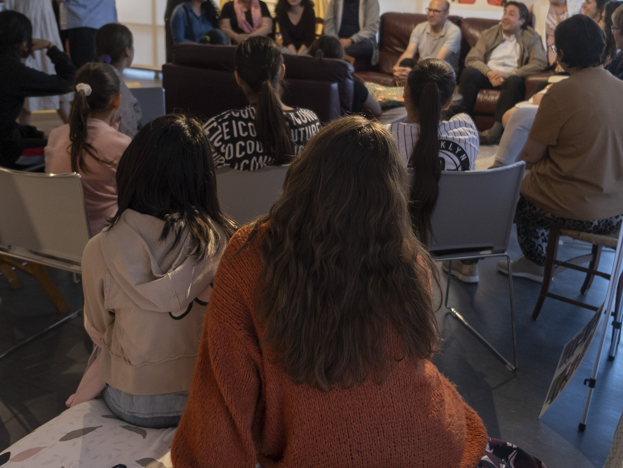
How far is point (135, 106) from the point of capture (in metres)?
3.66

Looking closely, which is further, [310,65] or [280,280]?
[310,65]

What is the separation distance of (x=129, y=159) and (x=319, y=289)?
2.38 ft

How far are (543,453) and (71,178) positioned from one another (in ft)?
6.08

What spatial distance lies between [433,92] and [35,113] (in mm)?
2995

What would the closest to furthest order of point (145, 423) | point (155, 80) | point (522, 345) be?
point (145, 423) → point (522, 345) → point (155, 80)

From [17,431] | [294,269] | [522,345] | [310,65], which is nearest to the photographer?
[294,269]

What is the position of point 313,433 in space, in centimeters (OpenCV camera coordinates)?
(0, 39, 146)

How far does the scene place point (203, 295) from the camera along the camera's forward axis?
6.04ft

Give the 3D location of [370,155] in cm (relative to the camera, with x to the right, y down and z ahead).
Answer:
(11, -14, 134)

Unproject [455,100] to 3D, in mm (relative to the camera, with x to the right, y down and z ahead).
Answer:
(1154, -1072, 6016)

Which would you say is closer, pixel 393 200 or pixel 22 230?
pixel 393 200

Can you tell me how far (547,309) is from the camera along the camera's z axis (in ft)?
11.7

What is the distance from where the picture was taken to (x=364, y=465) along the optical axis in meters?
1.50

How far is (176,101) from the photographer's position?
541 cm

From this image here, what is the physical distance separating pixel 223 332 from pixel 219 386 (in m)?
0.10

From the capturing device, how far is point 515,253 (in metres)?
4.26

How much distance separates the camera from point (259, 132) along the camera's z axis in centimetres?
290

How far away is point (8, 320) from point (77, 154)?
943mm

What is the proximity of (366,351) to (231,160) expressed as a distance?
5.34 ft

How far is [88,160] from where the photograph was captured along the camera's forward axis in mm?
2868

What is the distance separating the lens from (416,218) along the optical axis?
2806 mm

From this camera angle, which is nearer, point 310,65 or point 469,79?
point 310,65
